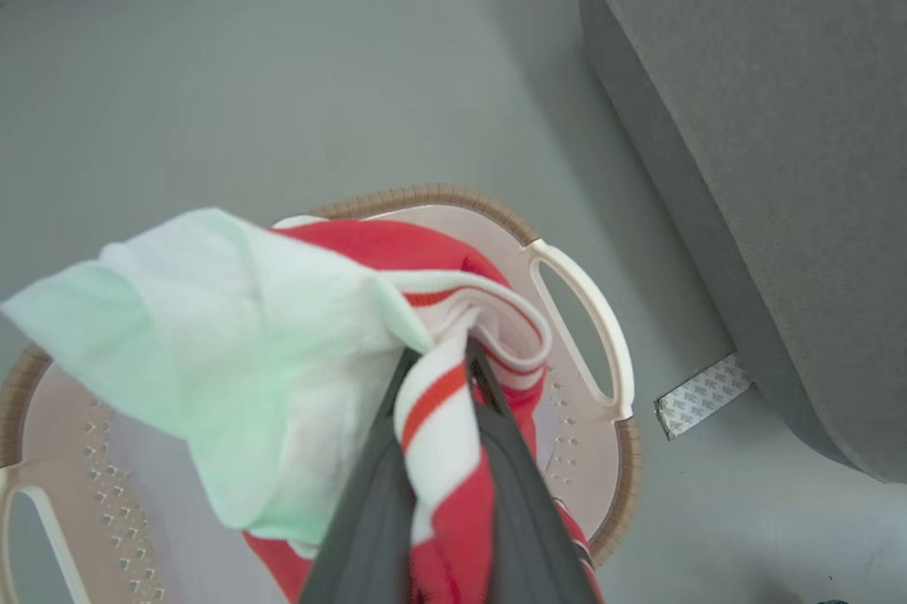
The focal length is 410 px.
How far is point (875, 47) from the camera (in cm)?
21.5
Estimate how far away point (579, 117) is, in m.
0.467
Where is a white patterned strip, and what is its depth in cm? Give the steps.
Location: (702, 394)
Opposite edges: (690, 377), (713, 412)
Size in the image = sqrt((713 - 690)^2 + (412 - 377)^2) = 42 px
Real size ≈ 4.5 cm
Depth = focal length * real size / size in the image = 410 * 4.5 / 42 = 43.9 cm
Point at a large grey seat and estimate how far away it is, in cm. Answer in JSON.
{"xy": [820, 169], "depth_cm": 26.2}
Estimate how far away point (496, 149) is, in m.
0.438
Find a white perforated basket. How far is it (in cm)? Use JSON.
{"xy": [597, 458], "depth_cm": 25.0}
